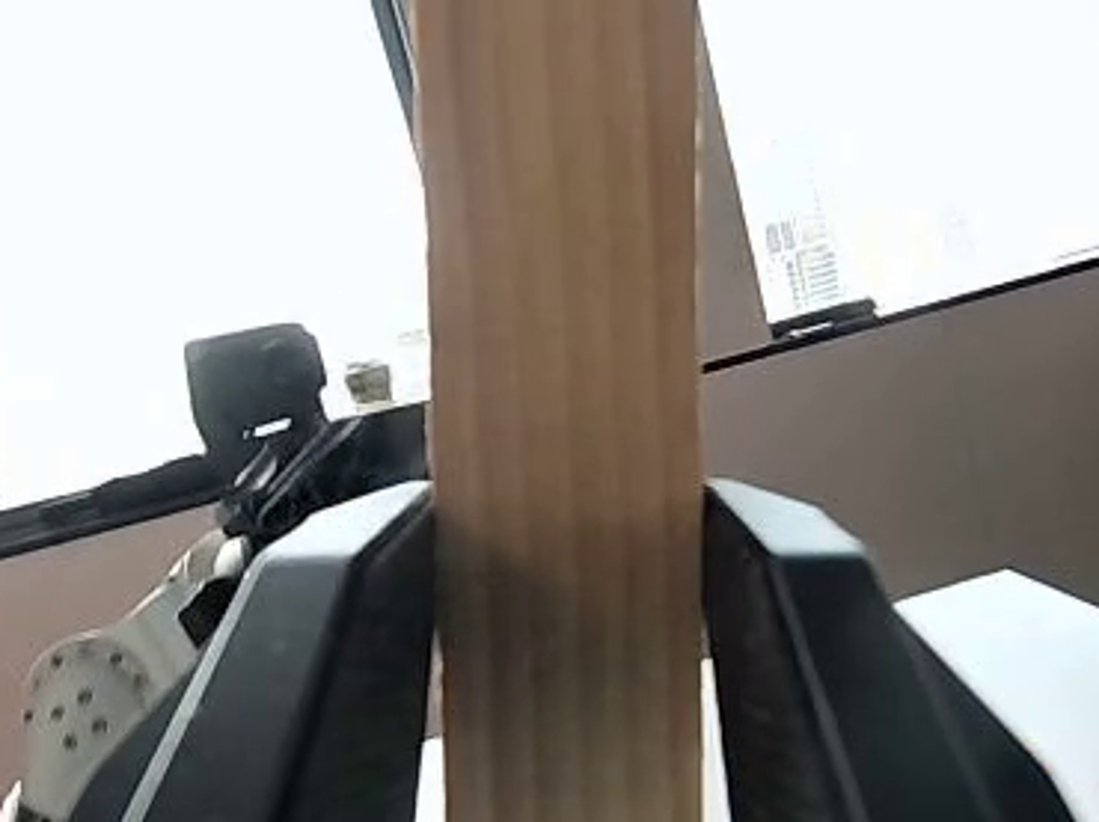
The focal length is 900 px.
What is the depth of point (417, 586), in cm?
9.0
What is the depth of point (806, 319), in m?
1.553
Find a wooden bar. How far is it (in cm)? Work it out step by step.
Position in the image: (553, 135)
Edge pixels: (428, 294), (695, 292)
Size in pixels = √((695 − 428)² + (294 − 292)²) = 267 px
Real size ≈ 2.8 cm
Distance from the camera = focal length × real size / size in pixels = 900 × 2.8 / 267 = 9.4 cm
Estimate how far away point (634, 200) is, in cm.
9.4
